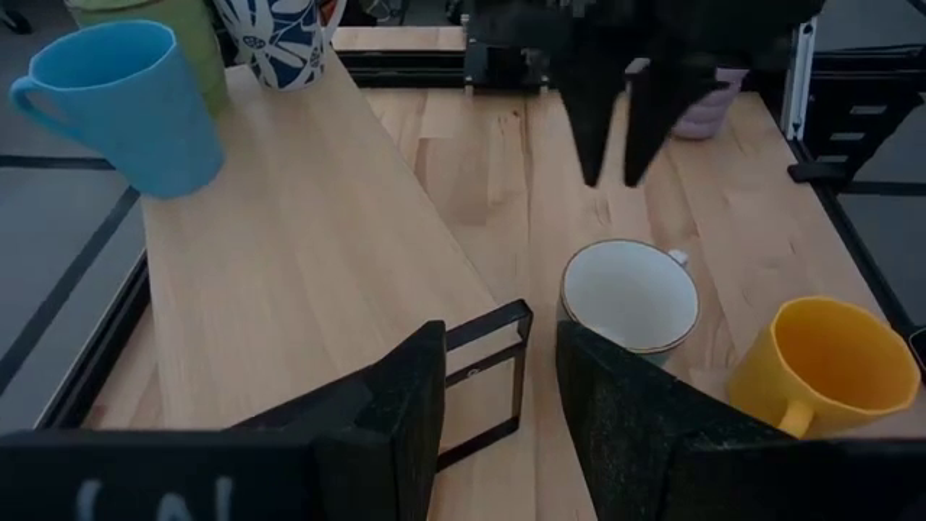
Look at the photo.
- If a right-to-left scan line sweeps across the photo, does it pass the gripper before or after the handle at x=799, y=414?
= after
- Someone told to hand over the left one of the handle and the blue mug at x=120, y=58, as seen in this photo, gives the handle. Was that wrong?
= yes
- If the gripper's shell got scuffed by the blue mug, which side, right or left in the camera's view, would the scuff most likely be on?
= left
